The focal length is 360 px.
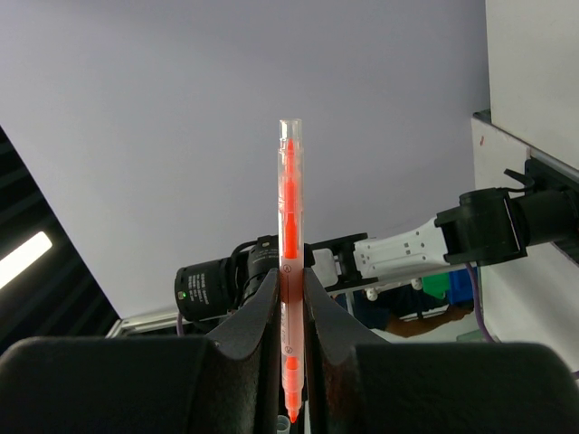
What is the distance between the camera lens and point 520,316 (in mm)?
661

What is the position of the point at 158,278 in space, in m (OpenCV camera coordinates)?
(-0.343, 0.140, 0.882)

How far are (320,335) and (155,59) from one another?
0.69 m

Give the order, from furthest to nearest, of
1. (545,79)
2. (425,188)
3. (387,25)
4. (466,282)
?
(466,282) > (425,188) > (387,25) > (545,79)

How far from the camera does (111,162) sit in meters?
0.74

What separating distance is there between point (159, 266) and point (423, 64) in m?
0.72

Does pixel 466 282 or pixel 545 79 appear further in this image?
pixel 466 282

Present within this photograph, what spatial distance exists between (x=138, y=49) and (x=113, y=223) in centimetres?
38.8

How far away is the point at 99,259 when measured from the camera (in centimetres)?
86.7

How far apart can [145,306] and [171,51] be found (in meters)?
0.63

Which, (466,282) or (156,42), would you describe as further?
(466,282)

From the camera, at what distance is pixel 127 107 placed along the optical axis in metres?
0.68

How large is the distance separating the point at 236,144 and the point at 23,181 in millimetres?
2128

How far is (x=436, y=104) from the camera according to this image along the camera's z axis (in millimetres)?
643

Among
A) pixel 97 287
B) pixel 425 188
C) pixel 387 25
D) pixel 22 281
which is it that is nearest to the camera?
pixel 387 25

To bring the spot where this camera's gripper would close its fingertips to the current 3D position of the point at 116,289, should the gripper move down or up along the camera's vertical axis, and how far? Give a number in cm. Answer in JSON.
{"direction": "down", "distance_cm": 15.6}

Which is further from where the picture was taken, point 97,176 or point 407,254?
point 97,176

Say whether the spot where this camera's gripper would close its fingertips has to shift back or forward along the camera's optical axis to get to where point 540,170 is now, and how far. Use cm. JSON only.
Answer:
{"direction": "forward", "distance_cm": 31.0}

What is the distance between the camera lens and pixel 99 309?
99.82 inches

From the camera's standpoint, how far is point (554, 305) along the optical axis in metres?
0.53

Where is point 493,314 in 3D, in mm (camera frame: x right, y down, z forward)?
(453, 211, 811)

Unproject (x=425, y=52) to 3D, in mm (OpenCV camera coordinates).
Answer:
(220, -290, 603)

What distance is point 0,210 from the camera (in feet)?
6.45

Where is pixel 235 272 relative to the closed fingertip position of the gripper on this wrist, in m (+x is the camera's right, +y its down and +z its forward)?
(-0.059, 0.032, 0.203)

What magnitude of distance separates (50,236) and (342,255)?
2359mm

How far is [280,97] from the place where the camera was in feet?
2.14

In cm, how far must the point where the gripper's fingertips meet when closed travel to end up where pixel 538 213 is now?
37.4
